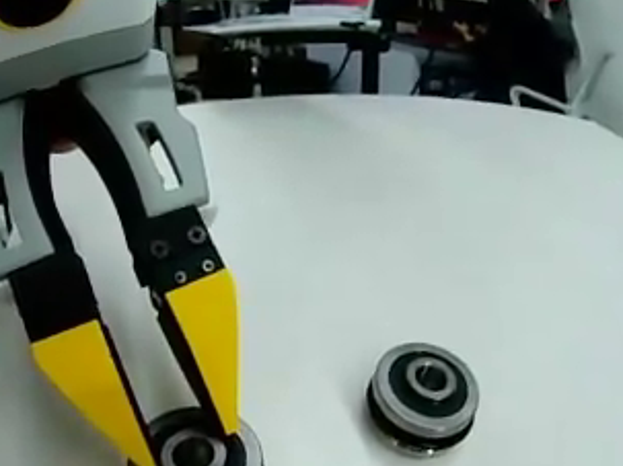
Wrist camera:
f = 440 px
Input: Depth estimate for the surface at (545, 380), please.
Output: Around 17.8 centimeters.
Input: Please tell me the depth of the surface at (179, 401) as seen from the camera.
Output: Around 14.9 centimeters.
Input: Of the surface at (562, 253) and the surface at (200, 386), which sits deeper in the scene?
Output: The surface at (562, 253).
Input: how far past the surface at (107, 341) is the surface at (406, 454), depth-wise
Output: Around 3.5 centimeters.
Input: Range to the surface at (344, 31)?
Output: Around 62.4 centimeters.
Input: Judging from the image, how far is the surface at (107, 341) from the surface at (562, 253)?
Output: Around 30.5 centimeters.
Input: Q: distance between the surface at (406, 454) and the surface at (200, 386)?
Output: Around 7.9 centimeters.
